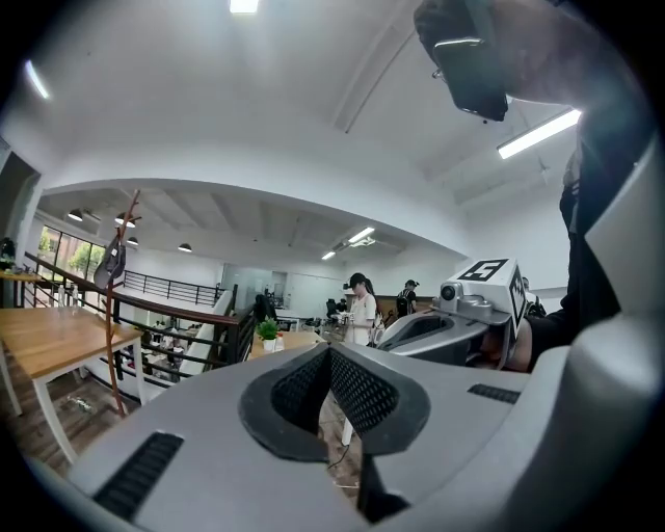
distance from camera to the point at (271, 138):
130cm
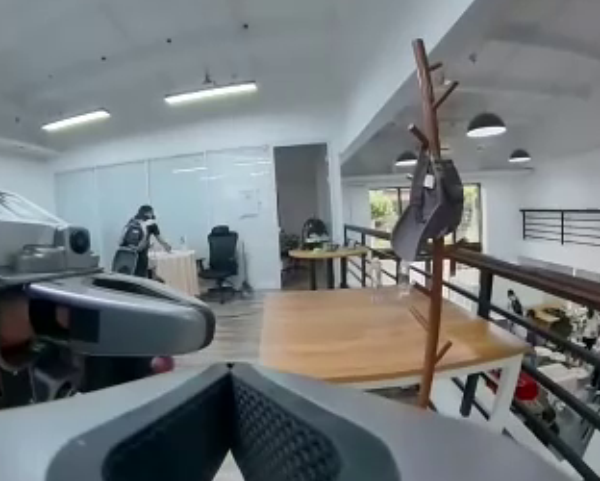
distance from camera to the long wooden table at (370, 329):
117cm
